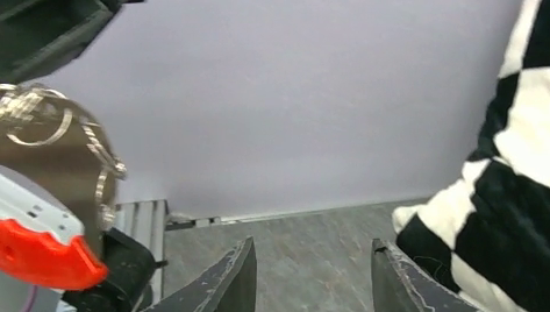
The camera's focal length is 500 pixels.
- What distance separates pixel x=29, y=178 from the camera (cm)? Number only.
= 21
- Is pixel x=208, y=186 farther from the camera than pixel x=111, y=28?
= Yes.
- In this image, is pixel x=155, y=51 over 100 centimetres away from the camera?
= No.
- How far is pixel x=155, y=51 away from pixel x=111, y=28 (cm)? Number only.
= 6
